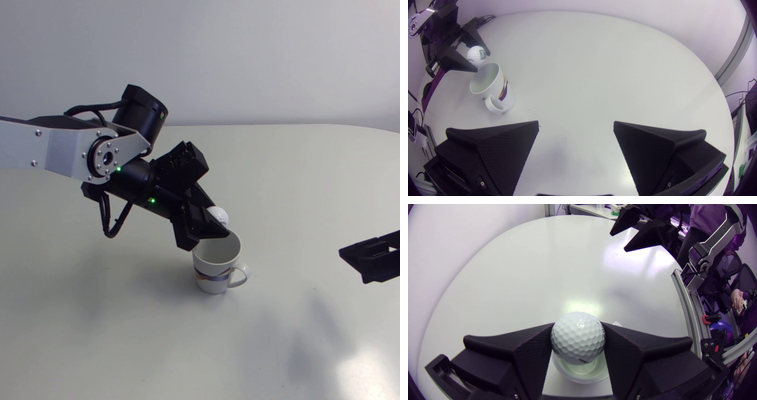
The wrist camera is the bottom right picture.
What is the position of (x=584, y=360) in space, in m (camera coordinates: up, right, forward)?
(-0.064, 0.007, 0.106)

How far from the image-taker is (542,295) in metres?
0.300

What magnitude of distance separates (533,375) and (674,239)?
0.255 meters

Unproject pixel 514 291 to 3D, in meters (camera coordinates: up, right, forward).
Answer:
(0.005, -0.168, 0.305)

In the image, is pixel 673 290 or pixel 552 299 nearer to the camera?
pixel 552 299

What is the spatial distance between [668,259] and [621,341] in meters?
0.586

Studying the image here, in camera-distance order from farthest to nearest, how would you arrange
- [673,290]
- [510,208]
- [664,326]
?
[510,208] → [673,290] → [664,326]

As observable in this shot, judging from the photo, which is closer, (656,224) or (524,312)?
(656,224)

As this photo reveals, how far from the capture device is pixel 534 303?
0.284 metres

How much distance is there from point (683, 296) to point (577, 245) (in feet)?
1.399

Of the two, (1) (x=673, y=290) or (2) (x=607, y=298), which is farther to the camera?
(1) (x=673, y=290)

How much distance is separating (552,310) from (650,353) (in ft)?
0.797

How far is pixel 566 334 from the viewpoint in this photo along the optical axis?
0.108 metres

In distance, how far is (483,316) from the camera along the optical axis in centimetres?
25.0

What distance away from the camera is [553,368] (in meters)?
0.196

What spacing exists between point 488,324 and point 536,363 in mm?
243

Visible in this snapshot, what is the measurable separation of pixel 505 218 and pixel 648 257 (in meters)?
0.826

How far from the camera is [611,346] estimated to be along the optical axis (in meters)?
0.100

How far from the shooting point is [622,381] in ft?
0.230

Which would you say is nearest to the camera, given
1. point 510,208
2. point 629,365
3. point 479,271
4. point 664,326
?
point 629,365

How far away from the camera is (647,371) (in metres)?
0.046

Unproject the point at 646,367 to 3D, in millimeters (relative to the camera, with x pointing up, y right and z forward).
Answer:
(-39, 36, 48)

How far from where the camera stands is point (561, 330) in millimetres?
112
